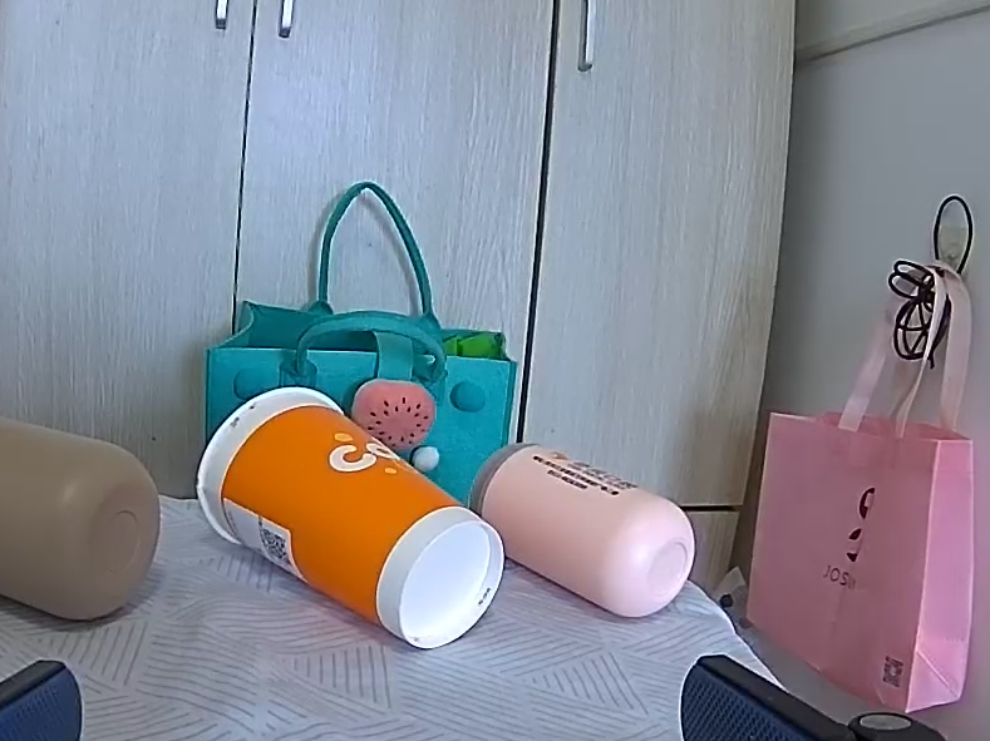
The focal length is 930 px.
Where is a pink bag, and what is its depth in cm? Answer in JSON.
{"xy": [863, 556], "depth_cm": 85.6}
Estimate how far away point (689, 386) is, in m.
1.186
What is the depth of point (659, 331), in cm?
115.7
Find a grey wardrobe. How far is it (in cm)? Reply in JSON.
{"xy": [368, 23], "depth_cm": 99.0}
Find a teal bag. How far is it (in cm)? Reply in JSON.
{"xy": [361, 367], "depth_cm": 88.0}
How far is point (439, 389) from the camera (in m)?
0.891
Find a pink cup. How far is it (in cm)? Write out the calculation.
Position in the image: (587, 530)
Opposite edges: (555, 583), (607, 473)
Apparent size = √((607 − 555)² + (583 − 473)²) = 122 px
True size ≈ 5.9 cm
Distance from the camera = focal length × true size ÷ apparent size = 930 × 5.9 ÷ 122 = 45.0 cm
